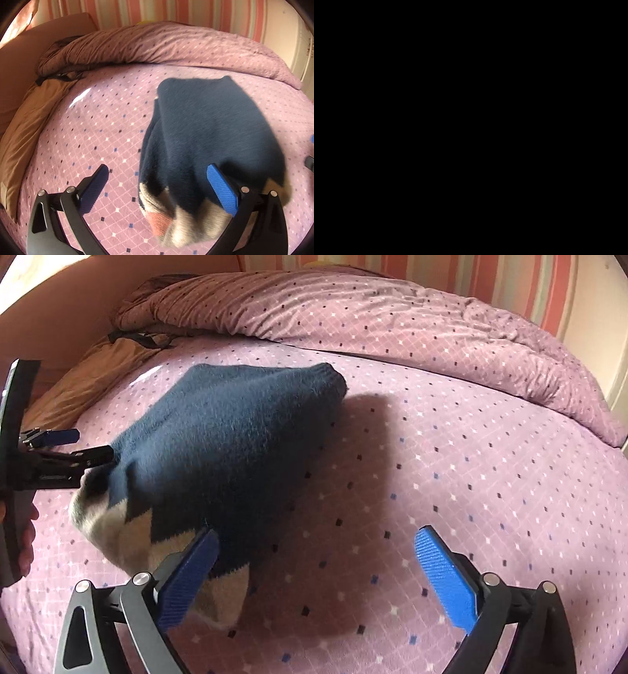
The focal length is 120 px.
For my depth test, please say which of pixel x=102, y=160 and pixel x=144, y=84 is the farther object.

Pixel x=144, y=84

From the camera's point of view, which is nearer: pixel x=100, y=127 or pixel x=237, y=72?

Pixel x=100, y=127

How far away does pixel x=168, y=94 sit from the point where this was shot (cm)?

Around 22.1 cm

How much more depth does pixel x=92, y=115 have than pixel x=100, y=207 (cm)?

Around 15.0 cm

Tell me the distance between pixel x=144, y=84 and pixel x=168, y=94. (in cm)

Around 19.3 cm

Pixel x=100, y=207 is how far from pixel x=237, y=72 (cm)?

Around 70.8 cm

